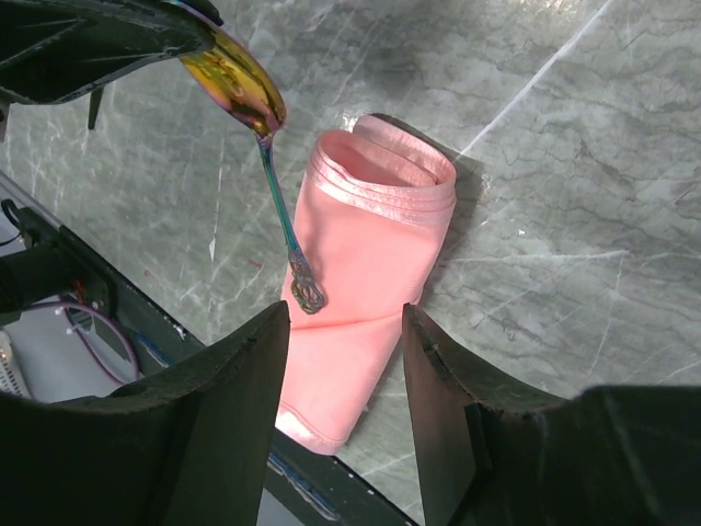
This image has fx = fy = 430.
- What distance is the case seen at (378, 235) from the camera at (centimeters)?
- 23.1 cm
- Which has the lower depth value, the spoon seen at (236, 82) or the point at (286, 58)?
- the spoon seen at (236, 82)
- What depth does the camera see the point at (559, 150) at (centimeters)?
- 19.2 cm
- Depth to the point at (367, 438), please. [centimeters]
- 33.3 cm
- Which is further into the scene, the point at (203, 143) or the point at (434, 459)?
- the point at (203, 143)
